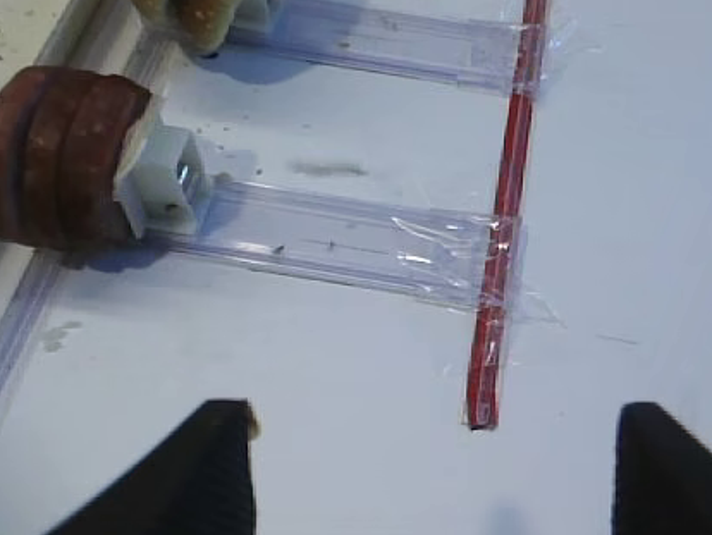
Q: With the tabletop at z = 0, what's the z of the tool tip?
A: 16.2 centimetres
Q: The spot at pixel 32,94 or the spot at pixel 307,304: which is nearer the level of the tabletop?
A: the spot at pixel 307,304
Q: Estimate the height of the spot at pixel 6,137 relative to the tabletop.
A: 6.2 centimetres
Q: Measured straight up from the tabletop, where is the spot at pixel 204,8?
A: 5.3 centimetres
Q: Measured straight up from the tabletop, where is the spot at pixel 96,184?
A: 5.1 centimetres
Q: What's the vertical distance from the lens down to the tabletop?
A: 28.0 centimetres
